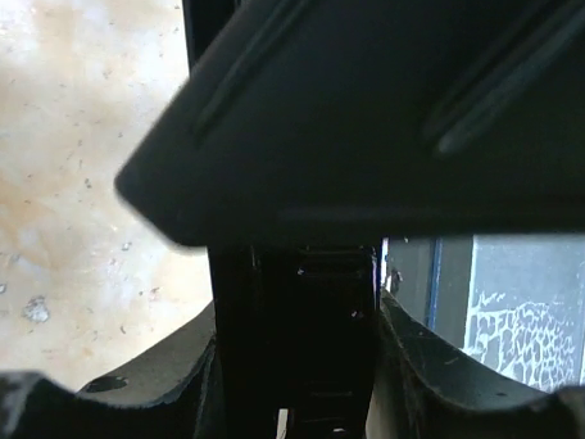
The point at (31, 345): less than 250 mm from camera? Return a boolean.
true

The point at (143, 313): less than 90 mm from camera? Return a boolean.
false

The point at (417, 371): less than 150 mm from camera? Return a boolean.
true

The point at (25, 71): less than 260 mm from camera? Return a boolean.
true

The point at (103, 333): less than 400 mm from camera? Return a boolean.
true

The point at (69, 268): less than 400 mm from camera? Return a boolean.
true

